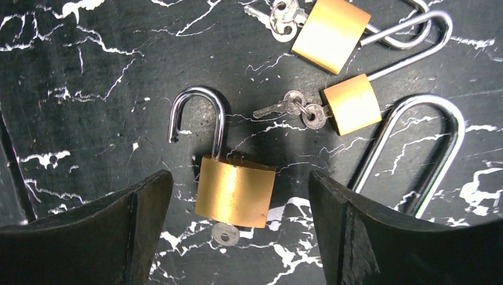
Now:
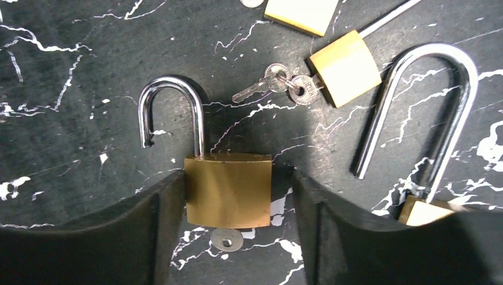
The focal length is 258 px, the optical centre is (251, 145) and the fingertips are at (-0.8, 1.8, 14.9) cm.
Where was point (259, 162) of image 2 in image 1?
[265, 171]
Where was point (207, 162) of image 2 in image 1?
[221, 164]
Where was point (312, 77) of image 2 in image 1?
[323, 107]
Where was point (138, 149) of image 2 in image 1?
[166, 143]
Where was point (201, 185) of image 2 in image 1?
[212, 182]
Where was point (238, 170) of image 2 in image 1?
[246, 175]
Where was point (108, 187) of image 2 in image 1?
[134, 172]
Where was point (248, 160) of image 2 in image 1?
[256, 168]
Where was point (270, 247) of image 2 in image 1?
[265, 249]
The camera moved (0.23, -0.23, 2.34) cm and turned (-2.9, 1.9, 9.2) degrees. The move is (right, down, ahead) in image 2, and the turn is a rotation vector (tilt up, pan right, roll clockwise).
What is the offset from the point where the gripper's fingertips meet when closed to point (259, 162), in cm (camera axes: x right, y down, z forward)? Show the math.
Match in image 1: (265, 171)
Lens distortion: small
Corrected for the turn = (265, 171) rotated by (2.9, -1.9, -9.2) degrees = (259, 156)
Parallax in y = 156 - 162 = -6 px, too small to triangulate
Estimated depth: about 13.4 cm
Right of the camera = (x - centre x) * depth / focal length = (259 - 251) * 13.4 / 258 = 0.4 cm
Down from the camera = (y - centre y) * depth / focal length = (162 - 145) * 13.4 / 258 = 0.9 cm
Offset = (right, down, depth) - fingertips = (0.4, 0.9, 13.4) - (-0.8, 1.8, 14.9) = (1.2, -0.9, -1.5) cm
Between the fingers? maybe
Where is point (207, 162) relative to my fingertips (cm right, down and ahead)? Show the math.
Match in image 1: (221, 164)
Lens distortion: small
Corrected for the turn = (221, 164) rotated by (2.9, -1.9, -9.2) degrees = (215, 156)
Parallax in x = 215 - 207 = 8 px, too small to triangulate
Estimated depth: about 13.4 cm
Right of the camera = (x - centre x) * depth / focal length = (207 - 251) * 13.4 / 258 = -2.3 cm
Down from the camera = (y - centre y) * depth / focal length = (162 - 145) * 13.4 / 258 = 0.9 cm
Offset = (right, down, depth) - fingertips = (-2.3, 0.9, 13.4) - (-0.8, 1.8, 14.9) = (-1.5, -0.9, -1.5) cm
Between the fingers? maybe
